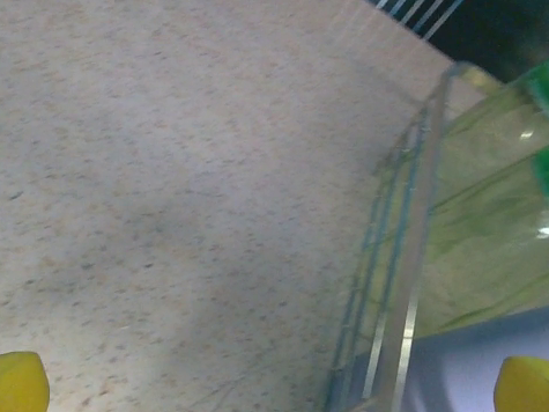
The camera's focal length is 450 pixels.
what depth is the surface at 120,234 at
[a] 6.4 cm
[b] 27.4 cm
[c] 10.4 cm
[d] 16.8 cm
b
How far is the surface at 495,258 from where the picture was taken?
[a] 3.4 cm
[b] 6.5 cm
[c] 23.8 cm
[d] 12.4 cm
c
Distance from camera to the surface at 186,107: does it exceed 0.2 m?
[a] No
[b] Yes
b
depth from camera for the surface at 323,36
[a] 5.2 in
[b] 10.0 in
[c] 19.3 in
c
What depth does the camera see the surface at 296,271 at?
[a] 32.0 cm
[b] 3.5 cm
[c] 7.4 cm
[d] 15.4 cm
a
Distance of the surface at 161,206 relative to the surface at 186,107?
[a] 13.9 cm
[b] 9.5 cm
b
